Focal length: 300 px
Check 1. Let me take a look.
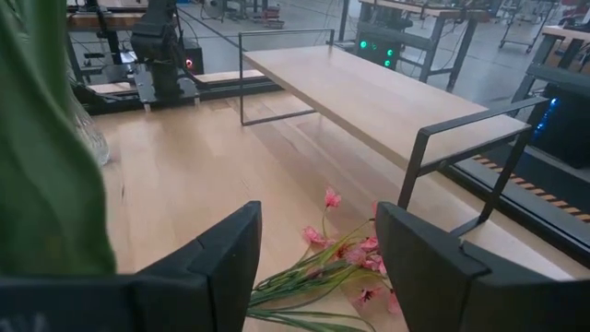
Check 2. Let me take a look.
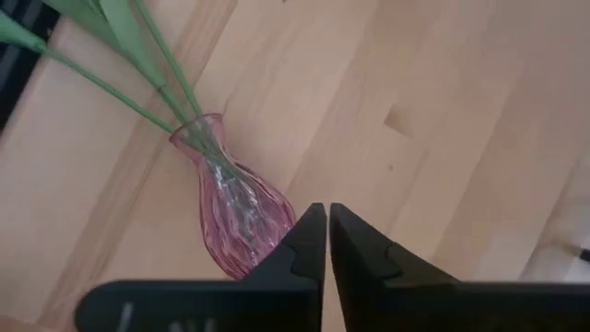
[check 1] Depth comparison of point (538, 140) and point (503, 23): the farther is point (503, 23).
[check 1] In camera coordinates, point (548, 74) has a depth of 8 ft.
